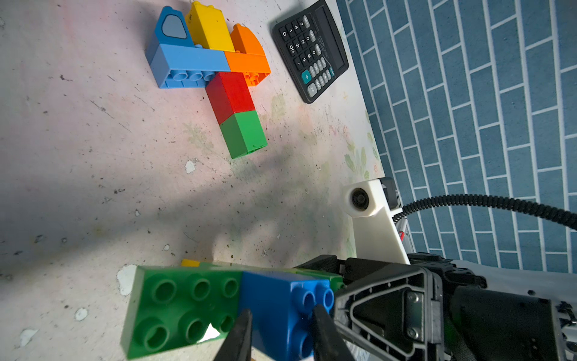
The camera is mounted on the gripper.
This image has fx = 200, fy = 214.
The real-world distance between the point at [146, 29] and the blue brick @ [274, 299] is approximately 24.1 cm.
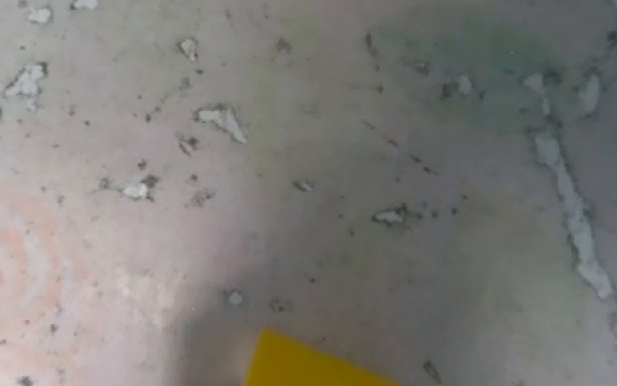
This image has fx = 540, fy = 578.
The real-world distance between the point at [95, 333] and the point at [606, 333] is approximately 10.1 cm.
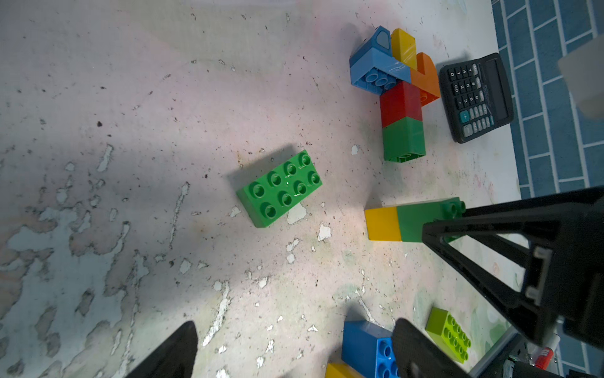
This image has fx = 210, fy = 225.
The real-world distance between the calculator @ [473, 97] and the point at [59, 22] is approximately 49.6 cm.
